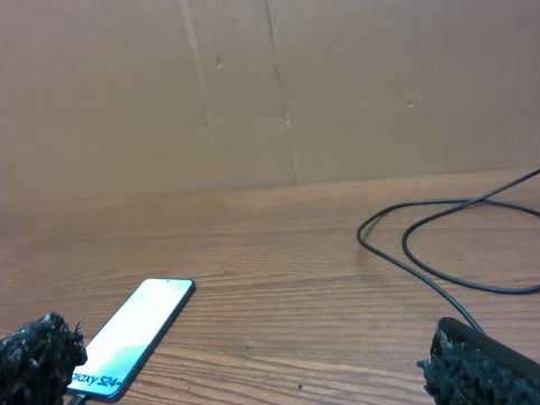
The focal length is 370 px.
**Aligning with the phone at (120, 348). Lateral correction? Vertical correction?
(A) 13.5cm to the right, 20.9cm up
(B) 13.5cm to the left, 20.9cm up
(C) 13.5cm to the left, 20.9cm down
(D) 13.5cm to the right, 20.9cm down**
(C)

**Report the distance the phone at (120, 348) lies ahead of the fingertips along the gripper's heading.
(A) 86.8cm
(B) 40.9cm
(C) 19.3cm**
(C)

